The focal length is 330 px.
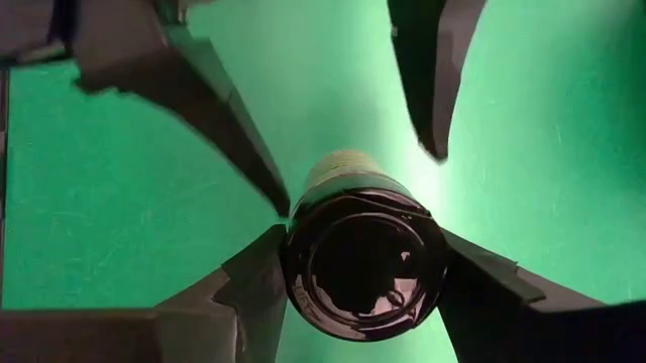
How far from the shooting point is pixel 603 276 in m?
0.255

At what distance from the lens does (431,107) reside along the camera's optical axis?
11.7 centimetres

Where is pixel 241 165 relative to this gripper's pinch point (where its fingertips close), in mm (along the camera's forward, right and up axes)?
(2, -39, 25)

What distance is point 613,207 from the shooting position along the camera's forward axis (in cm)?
26.1

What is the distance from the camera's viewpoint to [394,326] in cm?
8.7

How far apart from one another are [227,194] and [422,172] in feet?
0.543

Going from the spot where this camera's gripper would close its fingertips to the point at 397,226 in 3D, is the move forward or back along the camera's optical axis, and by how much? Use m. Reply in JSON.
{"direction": "back", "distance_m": 0.027}

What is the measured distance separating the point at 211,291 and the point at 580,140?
1.038ft

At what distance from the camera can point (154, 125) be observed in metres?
0.292

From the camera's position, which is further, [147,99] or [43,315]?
[147,99]

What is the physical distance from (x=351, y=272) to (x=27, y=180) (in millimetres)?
346

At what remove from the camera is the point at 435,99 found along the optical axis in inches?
4.49

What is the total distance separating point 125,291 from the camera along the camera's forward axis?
0.274 metres

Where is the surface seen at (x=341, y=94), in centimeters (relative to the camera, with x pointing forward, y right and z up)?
(28.6, 1.3, 7.8)

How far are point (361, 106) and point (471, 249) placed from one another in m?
0.215

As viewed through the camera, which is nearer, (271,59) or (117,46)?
(117,46)

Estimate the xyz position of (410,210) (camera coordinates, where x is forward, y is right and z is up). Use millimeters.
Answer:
(83, 21, -7)

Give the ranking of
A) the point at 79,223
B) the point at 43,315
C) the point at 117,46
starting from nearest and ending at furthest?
the point at 43,315
the point at 117,46
the point at 79,223

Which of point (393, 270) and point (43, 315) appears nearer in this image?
point (43, 315)

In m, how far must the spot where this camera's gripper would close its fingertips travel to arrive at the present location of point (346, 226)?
0.028

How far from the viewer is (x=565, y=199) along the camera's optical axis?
264mm

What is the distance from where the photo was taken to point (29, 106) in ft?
0.988

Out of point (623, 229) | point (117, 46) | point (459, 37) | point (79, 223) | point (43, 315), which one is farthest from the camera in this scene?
point (79, 223)

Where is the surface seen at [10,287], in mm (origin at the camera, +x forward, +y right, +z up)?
(280, -272, -89)

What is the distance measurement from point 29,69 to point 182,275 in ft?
0.810

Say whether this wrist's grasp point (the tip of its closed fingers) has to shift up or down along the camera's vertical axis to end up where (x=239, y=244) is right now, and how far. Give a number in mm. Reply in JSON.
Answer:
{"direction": "down", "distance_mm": 32}
